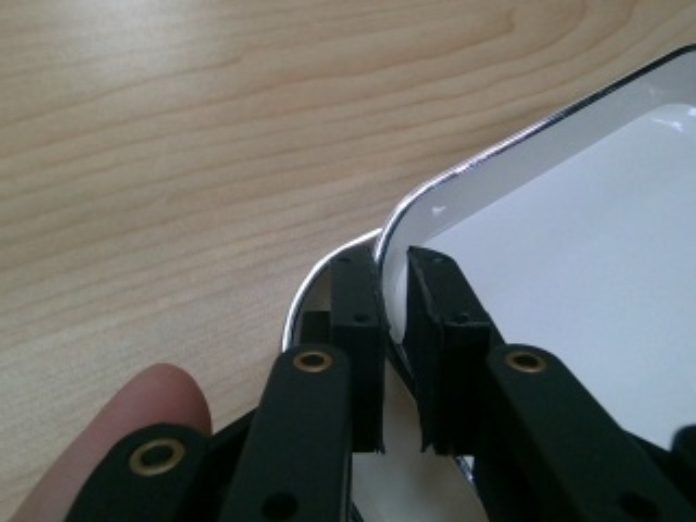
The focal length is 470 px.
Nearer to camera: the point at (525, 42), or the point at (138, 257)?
the point at (138, 257)
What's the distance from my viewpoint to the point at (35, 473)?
9.9 cm
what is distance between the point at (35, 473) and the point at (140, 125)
9.8 cm
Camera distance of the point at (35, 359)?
10.9 cm
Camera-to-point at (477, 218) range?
15.4 cm
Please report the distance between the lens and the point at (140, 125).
14.5 cm
